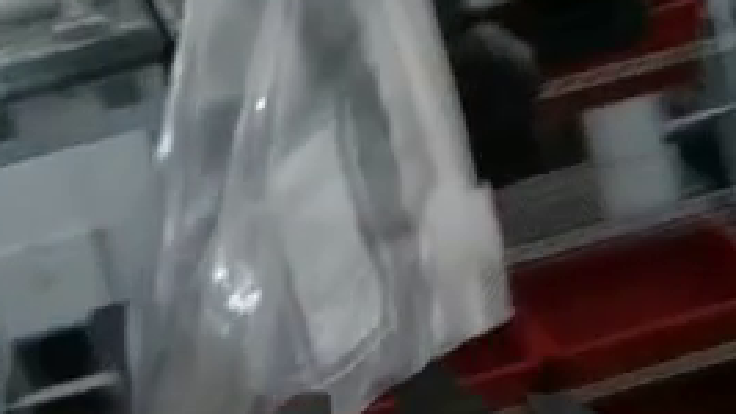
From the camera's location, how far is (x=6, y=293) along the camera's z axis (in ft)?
16.054

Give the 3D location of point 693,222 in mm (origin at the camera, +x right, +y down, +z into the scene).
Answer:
(778, 39, 2151)

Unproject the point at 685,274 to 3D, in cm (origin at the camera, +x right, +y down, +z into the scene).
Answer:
(77.1, 16.7, 217.4)

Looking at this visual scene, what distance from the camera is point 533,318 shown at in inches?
82.46

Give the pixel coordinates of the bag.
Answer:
(307,136)

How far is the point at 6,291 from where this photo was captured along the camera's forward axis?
192.69 inches

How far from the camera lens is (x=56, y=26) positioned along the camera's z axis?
4.844 meters

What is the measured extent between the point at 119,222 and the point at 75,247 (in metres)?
0.280

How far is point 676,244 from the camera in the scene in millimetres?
2182

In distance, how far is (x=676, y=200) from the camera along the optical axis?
222.1 centimetres

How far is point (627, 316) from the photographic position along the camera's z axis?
2.089 m

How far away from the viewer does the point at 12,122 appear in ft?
16.690
